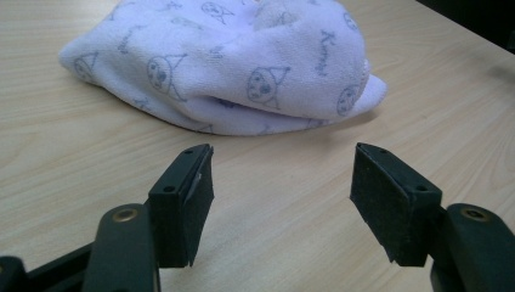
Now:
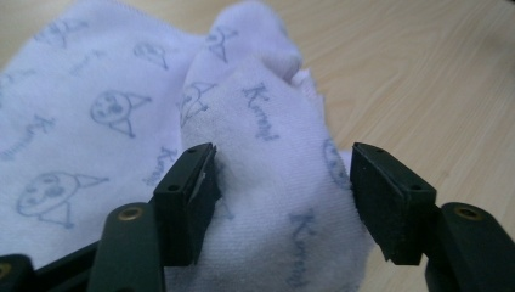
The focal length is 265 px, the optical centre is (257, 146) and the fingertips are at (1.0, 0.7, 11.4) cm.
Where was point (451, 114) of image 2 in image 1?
[435, 90]
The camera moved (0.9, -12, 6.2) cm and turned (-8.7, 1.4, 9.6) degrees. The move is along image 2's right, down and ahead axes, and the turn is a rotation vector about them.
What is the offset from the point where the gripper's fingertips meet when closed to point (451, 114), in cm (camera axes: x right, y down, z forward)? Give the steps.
In image 1: (435, 90)
Lens distortion: small
Corrected for the turn = (435, 90) rotated by (8.7, -1.4, -9.6) degrees = (419, 18)
Parallax in y = 18 - 114 = -96 px
Pixels from centre = 18 - 146 = -128 px
Depth = (focal length · move down - pixels from centre · move ahead) / parallax = (265 · (-12) - (-128) · 6.2) / (-96) = (-3180 - (-793.6)) / (-96) = -2386.4 / (-96) = 24.9 cm
Right of the camera ≈ 18.4 cm
Down from the camera ≈ -3.0 cm
From the fingertips = (right, down, depth) - fingertips = (18.4, -3.0, 24.9) - (1.0, 0.7, 11.4) = (17.4, -3.7, 13.5) cm
If I closed now, would that point be between the fingertips? no
